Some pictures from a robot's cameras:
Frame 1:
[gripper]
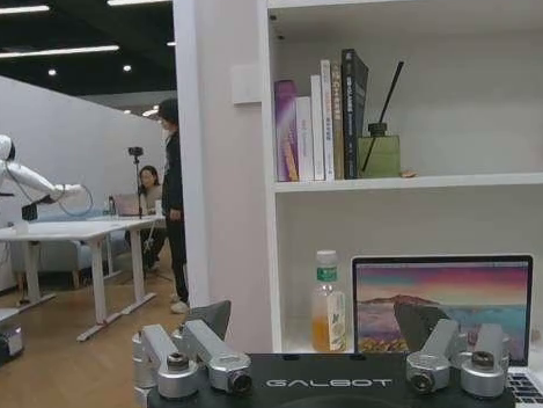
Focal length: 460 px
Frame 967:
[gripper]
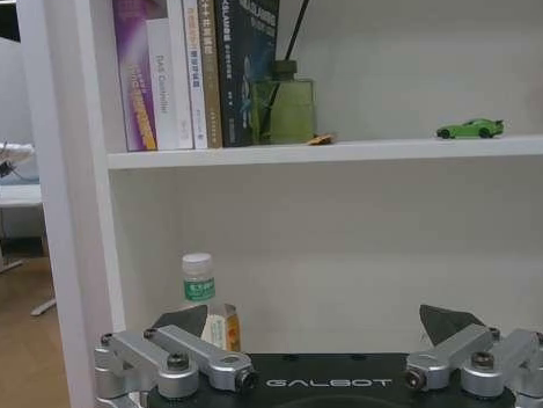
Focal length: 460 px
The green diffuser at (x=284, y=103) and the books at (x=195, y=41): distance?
~146 mm
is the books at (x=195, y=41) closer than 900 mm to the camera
yes
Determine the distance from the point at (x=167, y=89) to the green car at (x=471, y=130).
~398 mm
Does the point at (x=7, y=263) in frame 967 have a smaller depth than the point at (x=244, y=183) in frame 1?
no
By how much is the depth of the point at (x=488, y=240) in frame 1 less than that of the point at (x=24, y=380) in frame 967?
1101 mm
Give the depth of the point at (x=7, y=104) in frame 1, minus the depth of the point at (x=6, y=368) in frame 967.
2120 mm
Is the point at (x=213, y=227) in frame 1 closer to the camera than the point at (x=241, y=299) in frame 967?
no
